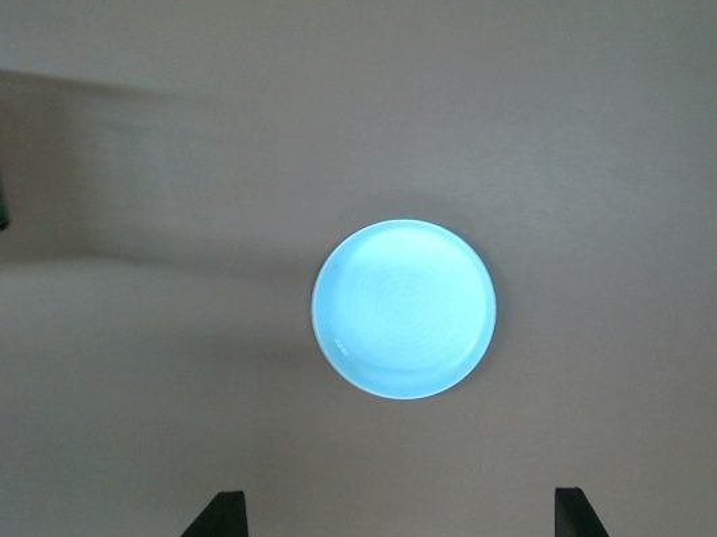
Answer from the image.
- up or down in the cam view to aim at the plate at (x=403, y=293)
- up
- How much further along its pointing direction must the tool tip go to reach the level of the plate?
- 0.378 m
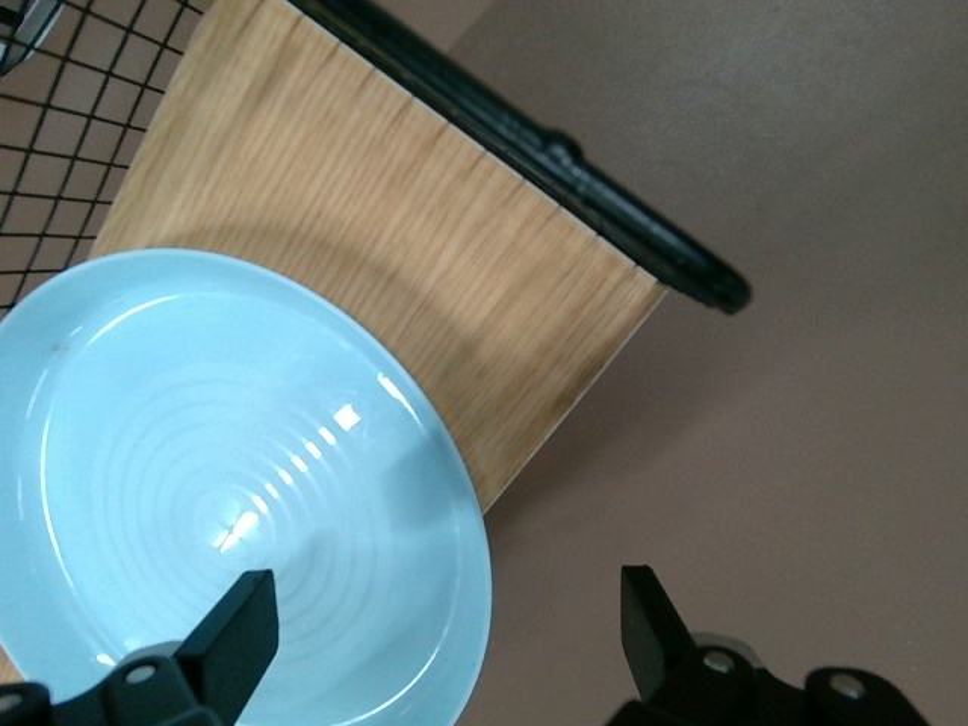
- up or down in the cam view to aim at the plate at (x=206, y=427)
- up
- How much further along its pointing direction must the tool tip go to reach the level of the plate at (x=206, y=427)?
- 0.026 m
